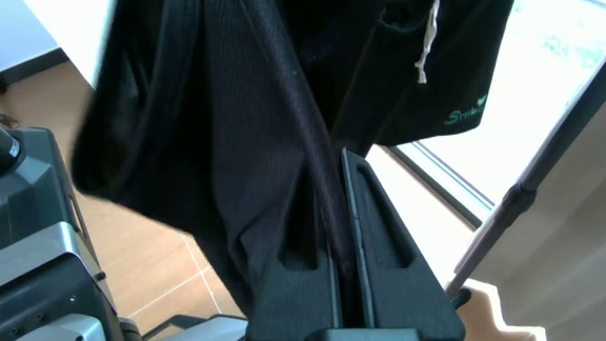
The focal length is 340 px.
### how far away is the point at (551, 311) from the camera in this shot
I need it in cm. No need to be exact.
94

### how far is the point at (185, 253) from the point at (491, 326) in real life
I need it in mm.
1126

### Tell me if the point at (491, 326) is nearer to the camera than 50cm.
No.

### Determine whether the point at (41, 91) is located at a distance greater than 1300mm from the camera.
Yes.

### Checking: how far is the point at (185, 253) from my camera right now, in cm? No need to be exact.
134

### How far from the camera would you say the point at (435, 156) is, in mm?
1489

